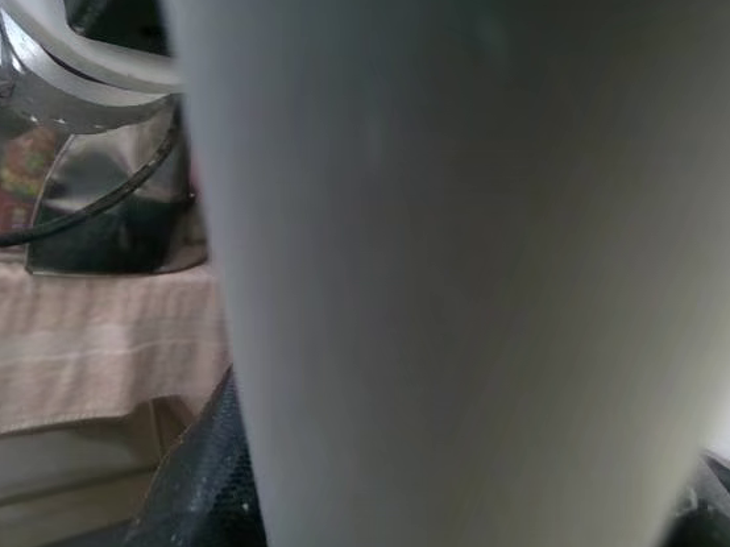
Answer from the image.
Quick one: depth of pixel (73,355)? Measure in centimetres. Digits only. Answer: 68.4
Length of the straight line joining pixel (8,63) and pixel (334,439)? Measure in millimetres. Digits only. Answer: 168
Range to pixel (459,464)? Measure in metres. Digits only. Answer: 0.055
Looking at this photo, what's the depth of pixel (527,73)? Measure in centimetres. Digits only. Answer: 4.3
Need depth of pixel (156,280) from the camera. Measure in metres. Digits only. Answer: 0.715
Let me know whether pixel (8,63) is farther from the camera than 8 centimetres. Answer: yes
